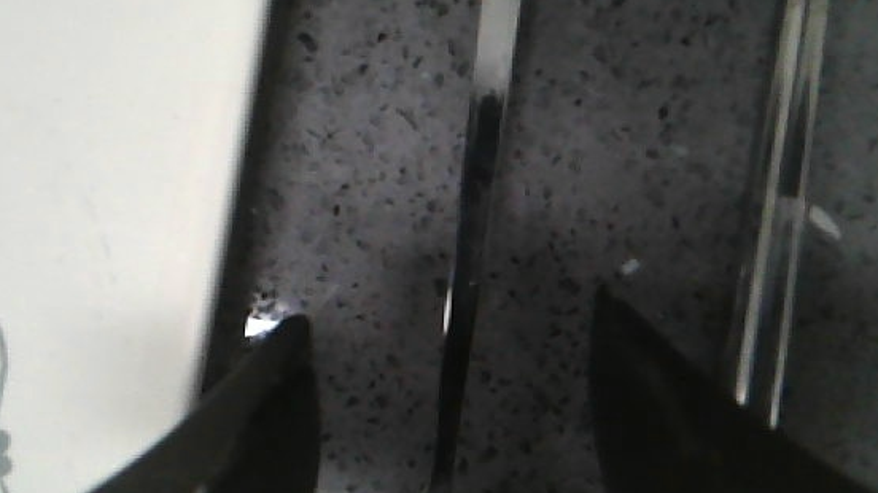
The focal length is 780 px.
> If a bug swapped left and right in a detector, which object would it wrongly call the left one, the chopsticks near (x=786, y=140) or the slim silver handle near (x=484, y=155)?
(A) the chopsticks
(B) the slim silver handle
A
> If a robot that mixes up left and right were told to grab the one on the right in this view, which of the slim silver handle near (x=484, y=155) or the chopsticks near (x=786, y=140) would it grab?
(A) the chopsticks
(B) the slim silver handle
B
